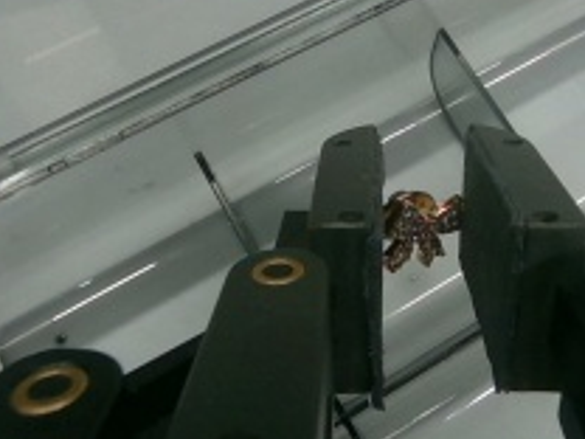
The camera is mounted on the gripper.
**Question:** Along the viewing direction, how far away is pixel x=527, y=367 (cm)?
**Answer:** roughly 8.4 cm

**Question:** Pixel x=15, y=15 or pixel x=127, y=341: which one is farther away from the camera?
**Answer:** pixel x=15, y=15

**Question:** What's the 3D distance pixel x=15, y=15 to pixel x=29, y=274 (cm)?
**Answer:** roughly 7.2 cm

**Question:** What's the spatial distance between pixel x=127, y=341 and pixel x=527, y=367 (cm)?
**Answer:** roughly 9.1 cm

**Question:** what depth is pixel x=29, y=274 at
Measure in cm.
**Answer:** roughly 14.3 cm

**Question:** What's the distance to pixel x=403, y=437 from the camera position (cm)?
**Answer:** roughly 13.4 cm

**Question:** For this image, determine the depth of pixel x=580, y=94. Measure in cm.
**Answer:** roughly 15.1 cm

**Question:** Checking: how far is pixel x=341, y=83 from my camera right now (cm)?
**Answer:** roughly 13.6 cm

